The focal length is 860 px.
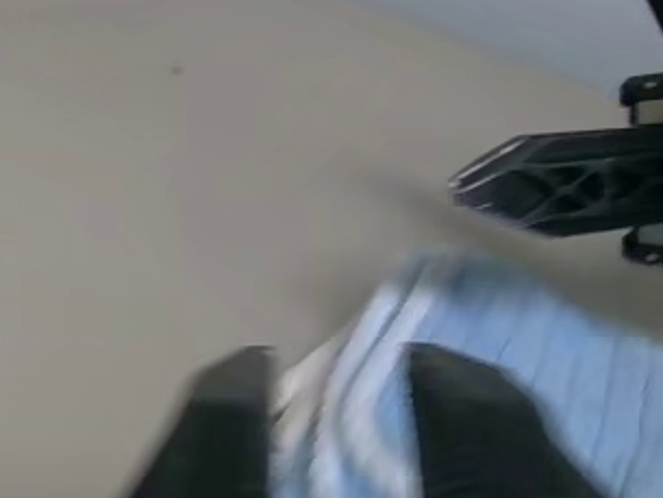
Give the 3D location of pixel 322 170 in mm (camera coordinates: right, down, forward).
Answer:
(-5, -38, 425)

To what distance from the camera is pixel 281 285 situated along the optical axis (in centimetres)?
32.3

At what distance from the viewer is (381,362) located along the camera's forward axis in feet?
0.93

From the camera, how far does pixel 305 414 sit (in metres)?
0.26

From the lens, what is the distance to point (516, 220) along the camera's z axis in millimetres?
266

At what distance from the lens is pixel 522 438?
7.9 centimetres

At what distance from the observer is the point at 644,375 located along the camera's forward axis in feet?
1.09

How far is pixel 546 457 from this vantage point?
0.08 m

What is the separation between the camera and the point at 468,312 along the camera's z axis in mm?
324

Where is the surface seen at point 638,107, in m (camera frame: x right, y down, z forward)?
(0.098, -0.045, 0.287)

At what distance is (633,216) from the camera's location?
0.28 metres
